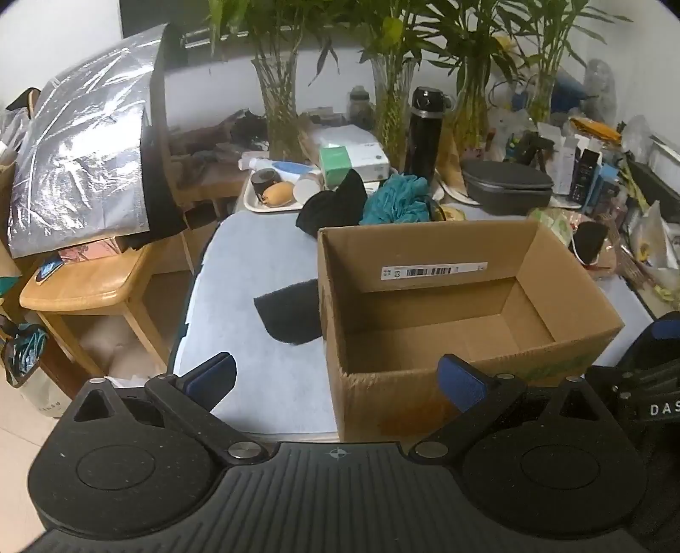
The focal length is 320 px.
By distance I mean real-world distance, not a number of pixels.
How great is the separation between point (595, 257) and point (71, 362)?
138.2 cm

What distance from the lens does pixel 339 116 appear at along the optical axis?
102.1 centimetres

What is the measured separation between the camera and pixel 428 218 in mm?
453

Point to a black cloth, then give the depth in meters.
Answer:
(291, 314), 0.371 meters

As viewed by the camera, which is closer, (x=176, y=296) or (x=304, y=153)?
(x=304, y=153)

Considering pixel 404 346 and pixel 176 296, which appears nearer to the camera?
pixel 404 346

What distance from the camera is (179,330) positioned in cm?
42.8

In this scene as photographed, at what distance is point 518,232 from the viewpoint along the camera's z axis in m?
0.31

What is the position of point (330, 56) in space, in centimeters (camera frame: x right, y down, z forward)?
(-2.7, -84.8, 96.2)

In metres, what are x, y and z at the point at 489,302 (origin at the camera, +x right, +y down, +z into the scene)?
(0.201, 0.025, 0.385)

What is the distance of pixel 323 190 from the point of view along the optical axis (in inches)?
22.61

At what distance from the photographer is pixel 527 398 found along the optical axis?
0.08m

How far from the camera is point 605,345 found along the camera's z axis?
0.671ft

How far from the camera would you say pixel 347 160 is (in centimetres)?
59.2

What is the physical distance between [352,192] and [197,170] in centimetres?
73.1

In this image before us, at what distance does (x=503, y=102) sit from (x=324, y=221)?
109.5 centimetres

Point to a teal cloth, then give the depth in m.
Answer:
(397,200), 0.452 m

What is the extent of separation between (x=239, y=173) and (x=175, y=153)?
0.34 m

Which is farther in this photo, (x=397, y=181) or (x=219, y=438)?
(x=397, y=181)
